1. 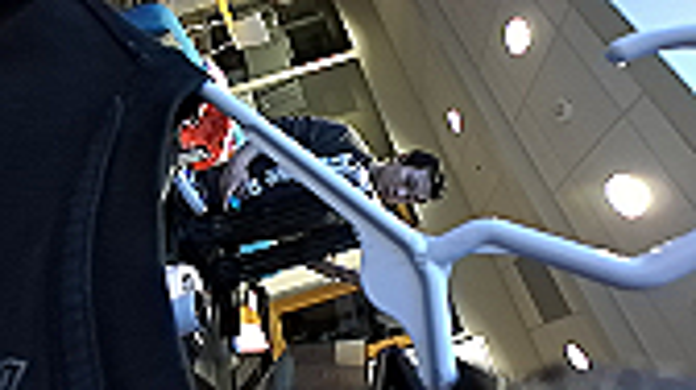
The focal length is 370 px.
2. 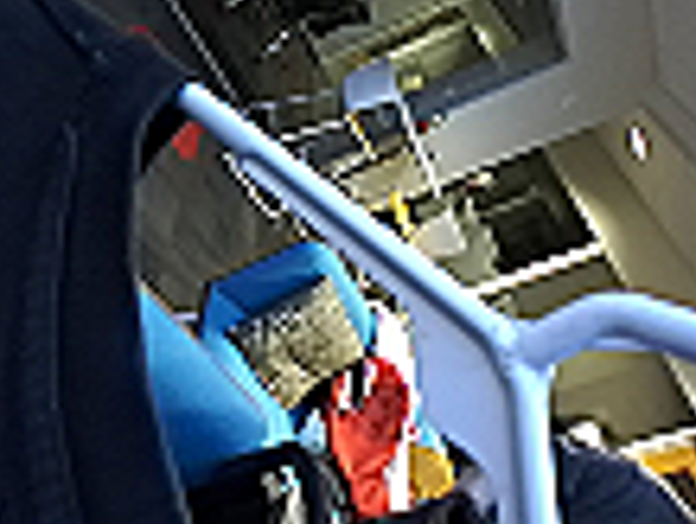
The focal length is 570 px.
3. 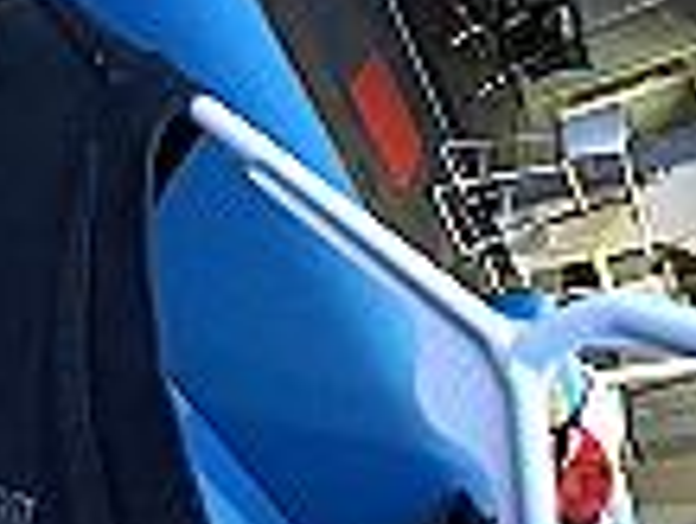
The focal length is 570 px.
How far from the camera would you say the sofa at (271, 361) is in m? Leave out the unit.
0.75

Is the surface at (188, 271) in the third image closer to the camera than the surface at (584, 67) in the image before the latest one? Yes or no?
Yes

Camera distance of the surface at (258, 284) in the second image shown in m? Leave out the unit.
1.63

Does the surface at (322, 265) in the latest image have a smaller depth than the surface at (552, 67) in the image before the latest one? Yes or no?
Yes

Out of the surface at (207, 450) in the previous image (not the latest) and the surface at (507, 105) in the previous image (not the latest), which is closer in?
surface at (207, 450) in the previous image (not the latest)

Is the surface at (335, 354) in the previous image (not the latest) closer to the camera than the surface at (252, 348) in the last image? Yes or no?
No

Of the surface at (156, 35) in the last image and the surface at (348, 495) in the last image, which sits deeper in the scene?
surface at (348, 495) in the last image

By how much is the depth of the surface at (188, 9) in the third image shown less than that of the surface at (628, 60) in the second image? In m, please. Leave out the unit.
3.16

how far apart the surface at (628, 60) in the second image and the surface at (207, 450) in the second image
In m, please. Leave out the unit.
3.85

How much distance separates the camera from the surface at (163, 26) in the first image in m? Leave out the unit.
1.57

